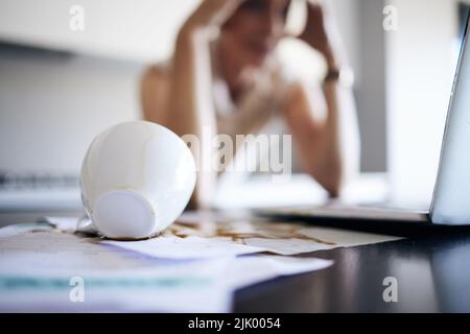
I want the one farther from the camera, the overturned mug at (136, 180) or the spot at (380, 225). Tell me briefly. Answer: The more distant is the spot at (380, 225).
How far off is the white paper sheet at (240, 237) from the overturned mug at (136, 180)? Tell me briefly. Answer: It's about 4.2 in.
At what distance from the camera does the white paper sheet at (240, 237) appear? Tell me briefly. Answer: Roughly 19.7 in from the viewpoint.
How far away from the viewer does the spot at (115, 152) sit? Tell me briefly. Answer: Depth: 17.7 in.
